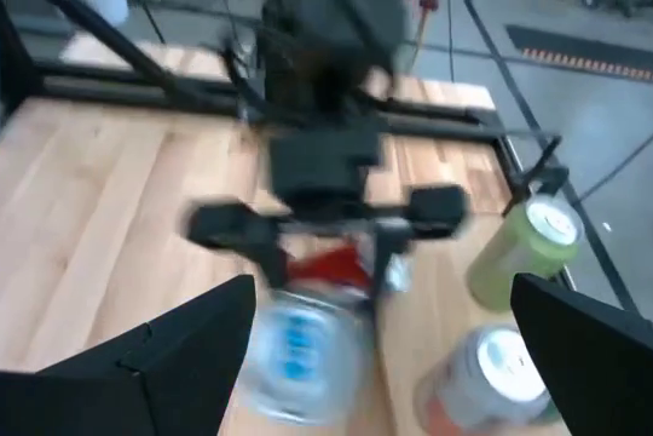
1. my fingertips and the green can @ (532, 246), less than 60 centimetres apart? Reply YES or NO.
YES
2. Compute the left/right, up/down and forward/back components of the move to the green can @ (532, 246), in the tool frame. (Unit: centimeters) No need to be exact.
right 14, then down 8, then forward 21
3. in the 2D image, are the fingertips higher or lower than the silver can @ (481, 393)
higher
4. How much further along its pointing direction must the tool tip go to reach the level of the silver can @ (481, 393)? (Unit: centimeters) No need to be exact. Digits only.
10
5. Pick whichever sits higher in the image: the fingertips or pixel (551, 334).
the fingertips
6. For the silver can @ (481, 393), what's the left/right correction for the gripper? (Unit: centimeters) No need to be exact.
right 7
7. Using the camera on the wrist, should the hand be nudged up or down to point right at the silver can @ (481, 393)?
down
